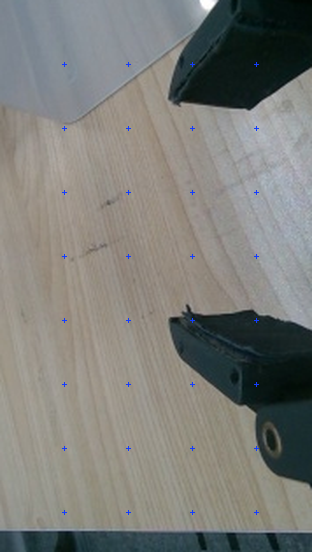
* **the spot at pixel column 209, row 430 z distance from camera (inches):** 7.2
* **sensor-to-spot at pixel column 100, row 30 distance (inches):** 6.2
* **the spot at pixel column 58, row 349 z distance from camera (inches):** 9.4
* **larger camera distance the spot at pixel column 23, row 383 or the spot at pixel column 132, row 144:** spot at pixel column 23, row 383
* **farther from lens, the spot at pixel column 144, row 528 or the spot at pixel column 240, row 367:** spot at pixel column 144, row 528
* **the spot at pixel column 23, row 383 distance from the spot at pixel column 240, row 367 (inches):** 8.7
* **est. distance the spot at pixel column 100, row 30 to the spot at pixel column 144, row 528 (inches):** 9.6
